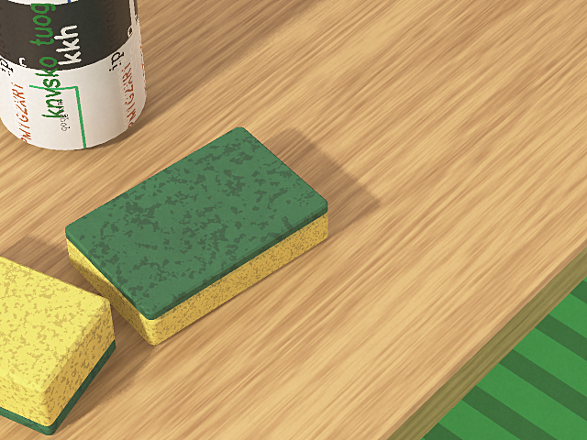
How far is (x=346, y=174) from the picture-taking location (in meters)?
0.88

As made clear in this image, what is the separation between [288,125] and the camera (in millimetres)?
905

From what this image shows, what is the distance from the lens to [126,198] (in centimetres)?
84.1

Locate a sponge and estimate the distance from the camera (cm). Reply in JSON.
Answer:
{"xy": [196, 234], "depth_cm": 82.5}

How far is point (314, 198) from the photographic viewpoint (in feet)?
2.75

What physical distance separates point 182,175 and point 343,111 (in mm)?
103

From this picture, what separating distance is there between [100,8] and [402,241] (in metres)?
0.17

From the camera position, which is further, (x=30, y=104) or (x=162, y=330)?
(x=30, y=104)

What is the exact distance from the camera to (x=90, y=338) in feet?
2.57

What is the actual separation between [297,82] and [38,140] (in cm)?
13.4

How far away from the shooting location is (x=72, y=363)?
0.78m

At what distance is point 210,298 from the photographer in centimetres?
81.8

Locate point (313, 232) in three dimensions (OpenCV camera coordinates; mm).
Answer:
(9, 6, 842)

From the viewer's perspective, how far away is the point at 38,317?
0.78 m

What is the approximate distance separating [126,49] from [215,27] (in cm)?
10.0

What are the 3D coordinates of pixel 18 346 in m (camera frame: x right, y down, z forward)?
(-0.115, 0.053, 0.772)
